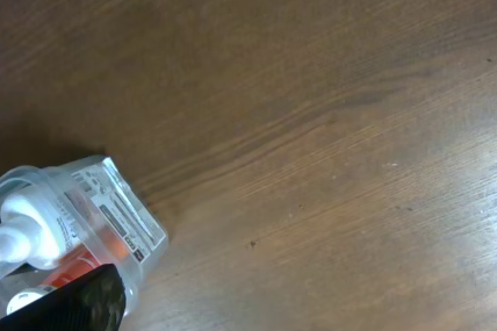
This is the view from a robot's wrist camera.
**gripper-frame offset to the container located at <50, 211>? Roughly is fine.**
Left 18 cm, down 8 cm and forward 15 cm

